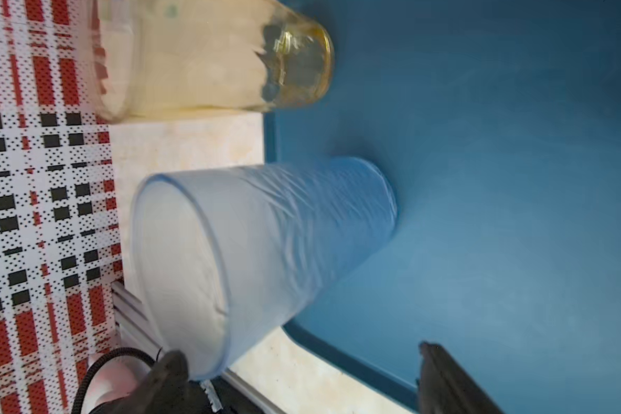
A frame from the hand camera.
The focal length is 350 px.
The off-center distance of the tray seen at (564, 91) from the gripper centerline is 12.5 centimetres to the right.
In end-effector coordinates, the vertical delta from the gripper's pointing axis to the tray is 4.7 centimetres up.
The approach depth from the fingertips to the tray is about 10.6 centimetres.
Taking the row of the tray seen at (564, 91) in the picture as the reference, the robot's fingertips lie below it.
